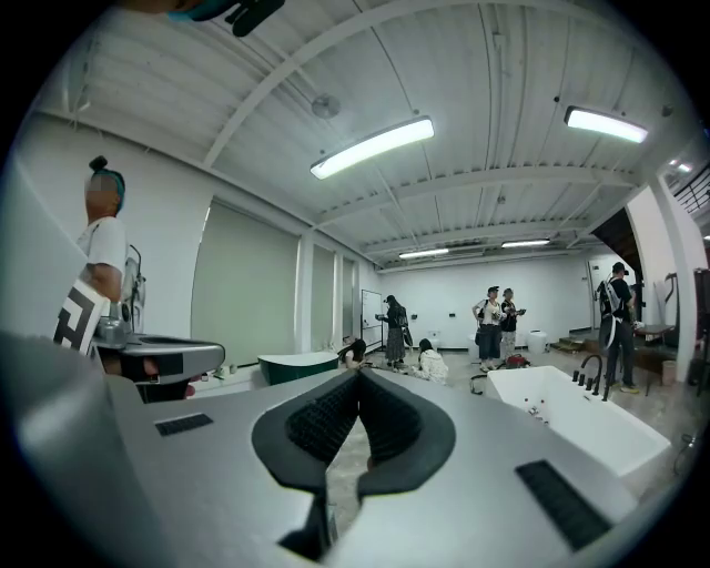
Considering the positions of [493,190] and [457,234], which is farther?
[457,234]

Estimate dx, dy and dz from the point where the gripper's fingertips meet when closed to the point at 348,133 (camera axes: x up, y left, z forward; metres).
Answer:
(1.642, 0.105, 1.281)

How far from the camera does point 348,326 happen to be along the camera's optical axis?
14.916ft

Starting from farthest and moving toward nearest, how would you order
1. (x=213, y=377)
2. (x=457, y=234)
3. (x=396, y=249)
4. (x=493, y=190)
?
(x=396, y=249) > (x=457, y=234) > (x=493, y=190) > (x=213, y=377)

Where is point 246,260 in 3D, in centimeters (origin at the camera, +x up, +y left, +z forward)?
(38.2, 162.6, 214.4)

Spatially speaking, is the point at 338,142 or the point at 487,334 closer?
the point at 338,142

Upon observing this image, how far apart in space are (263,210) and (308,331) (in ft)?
7.163

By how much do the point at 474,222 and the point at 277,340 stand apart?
443.5 centimetres

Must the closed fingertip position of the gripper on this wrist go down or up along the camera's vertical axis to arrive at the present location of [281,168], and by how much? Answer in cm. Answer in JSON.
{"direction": "up", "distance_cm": 158.5}

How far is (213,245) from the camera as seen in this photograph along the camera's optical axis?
1.711m

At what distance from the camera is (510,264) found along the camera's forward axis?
3876 mm

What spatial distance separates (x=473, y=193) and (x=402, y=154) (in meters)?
1.427

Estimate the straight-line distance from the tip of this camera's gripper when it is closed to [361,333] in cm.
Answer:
404.3

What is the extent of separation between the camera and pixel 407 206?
108.67 inches

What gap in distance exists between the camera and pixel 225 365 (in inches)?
67.60

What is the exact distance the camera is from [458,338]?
4510mm

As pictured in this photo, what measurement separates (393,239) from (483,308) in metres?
2.598

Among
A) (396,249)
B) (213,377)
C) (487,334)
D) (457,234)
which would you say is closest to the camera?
(213,377)

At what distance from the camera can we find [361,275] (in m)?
4.819

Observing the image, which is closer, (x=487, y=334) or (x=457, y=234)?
(x=487, y=334)

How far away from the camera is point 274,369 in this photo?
65.34 inches

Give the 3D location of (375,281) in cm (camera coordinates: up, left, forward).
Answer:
(18.1, -53.7, 566.0)

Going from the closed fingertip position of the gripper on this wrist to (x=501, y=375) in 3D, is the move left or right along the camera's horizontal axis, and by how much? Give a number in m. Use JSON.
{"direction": "right", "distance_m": 1.470}

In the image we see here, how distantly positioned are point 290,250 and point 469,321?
502.5cm

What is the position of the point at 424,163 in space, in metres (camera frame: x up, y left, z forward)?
(1.549, -0.812, 1.762)

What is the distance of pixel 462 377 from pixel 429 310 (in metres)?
2.484

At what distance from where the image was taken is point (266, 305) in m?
2.422
